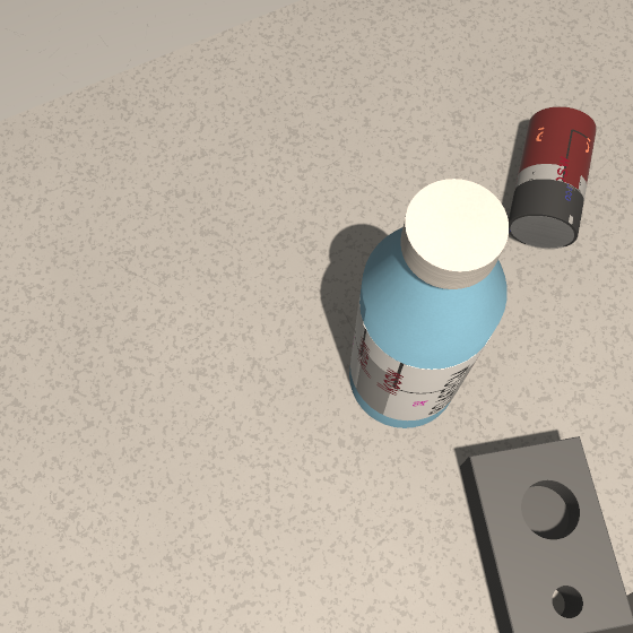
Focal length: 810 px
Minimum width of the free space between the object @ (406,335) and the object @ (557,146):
62 millimeters
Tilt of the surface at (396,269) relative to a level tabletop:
69°
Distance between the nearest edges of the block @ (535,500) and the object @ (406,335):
24 millimeters
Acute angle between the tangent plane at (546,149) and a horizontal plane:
28°
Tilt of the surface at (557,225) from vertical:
1°
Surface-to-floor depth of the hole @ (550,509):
16 millimeters
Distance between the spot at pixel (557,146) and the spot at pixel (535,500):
164 millimeters
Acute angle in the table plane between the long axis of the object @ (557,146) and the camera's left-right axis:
75°
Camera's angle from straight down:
21°
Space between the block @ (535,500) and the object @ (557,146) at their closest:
97 millimeters
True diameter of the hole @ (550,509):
24 millimeters
